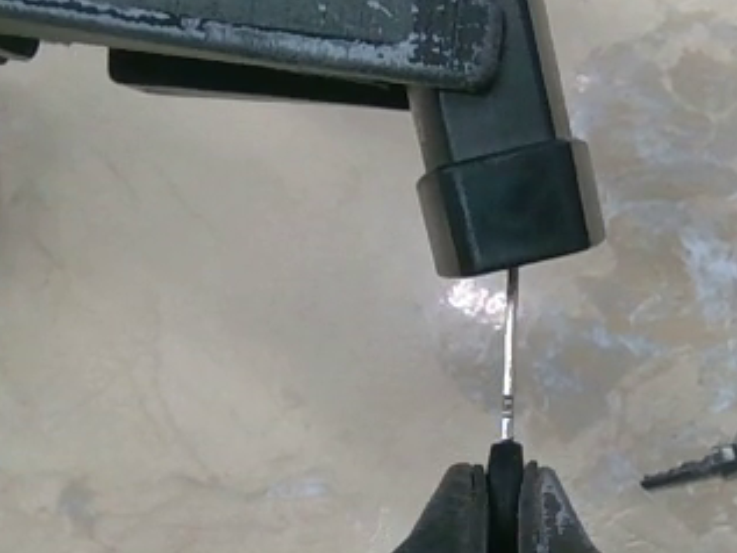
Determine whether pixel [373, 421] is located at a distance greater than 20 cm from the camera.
yes
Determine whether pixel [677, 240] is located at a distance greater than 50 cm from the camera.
no
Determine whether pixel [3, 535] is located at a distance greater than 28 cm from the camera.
yes
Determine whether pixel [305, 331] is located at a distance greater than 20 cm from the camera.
yes
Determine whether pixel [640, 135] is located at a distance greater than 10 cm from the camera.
yes
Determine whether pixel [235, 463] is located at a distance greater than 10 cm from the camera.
yes
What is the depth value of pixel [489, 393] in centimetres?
about 28.1 cm
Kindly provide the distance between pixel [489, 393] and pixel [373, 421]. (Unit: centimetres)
about 4.1 cm
